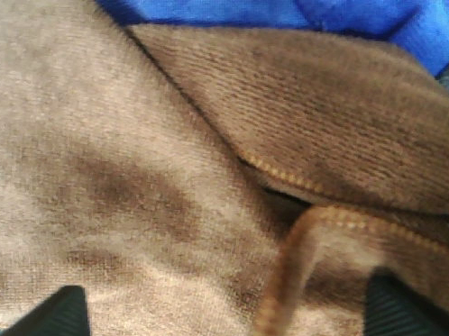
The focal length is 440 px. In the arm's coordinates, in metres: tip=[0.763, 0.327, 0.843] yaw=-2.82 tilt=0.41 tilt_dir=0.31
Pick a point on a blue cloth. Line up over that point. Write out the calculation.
Blue cloth: pixel (427, 27)
Where the gripper would land: (254, 267)
Offset right in the picture ≈ 0.040 m
Offset up in the picture ≈ 0.074 m
Picture right, in the arm's axes = (cos(yaw), sin(yaw)) = (cos(-2.82), sin(-2.82)) = (-0.949, -0.316)
Picture up, in the arm's axes = (-sin(yaw), cos(yaw)) = (0.316, -0.949)
Move = offset right · picture right + offset up · picture up = 0.040 · (-0.949, -0.316) + 0.074 · (0.316, -0.949) = (-0.015, -0.083) m
New position = tip + move = (0.763, 0.327) + (-0.015, -0.083) = (0.748, 0.244) m
Distance to move = √((-0.015)² + (-0.083)²) = 0.084 m
Lined up before moving (within 0.02 m)? 0.084 ≥ 0.02, so no
